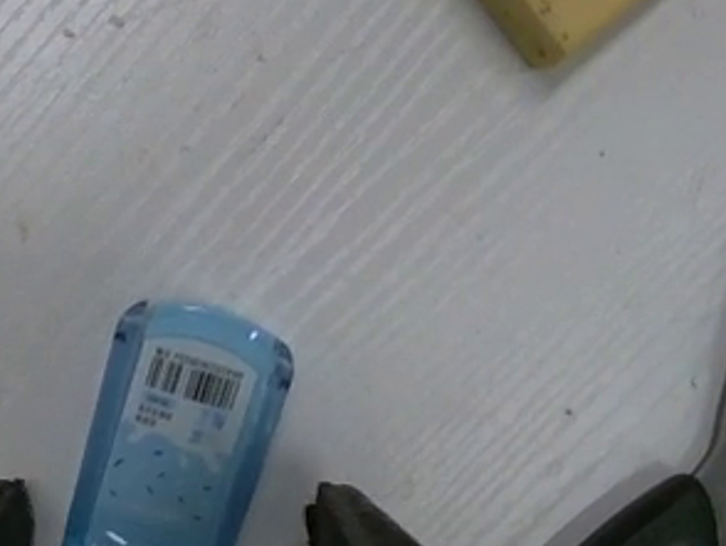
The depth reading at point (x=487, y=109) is 0.158 m.
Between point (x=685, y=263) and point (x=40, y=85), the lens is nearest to point (x=40, y=85).
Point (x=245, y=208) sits 0.150 m from the camera.
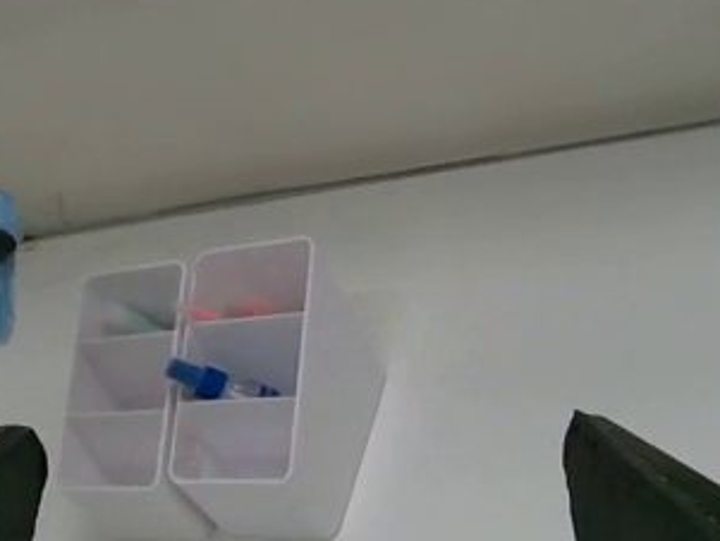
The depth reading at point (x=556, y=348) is 0.645 m.
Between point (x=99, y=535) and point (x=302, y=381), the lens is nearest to point (x=302, y=381).
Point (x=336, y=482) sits 0.607 m from the camera.
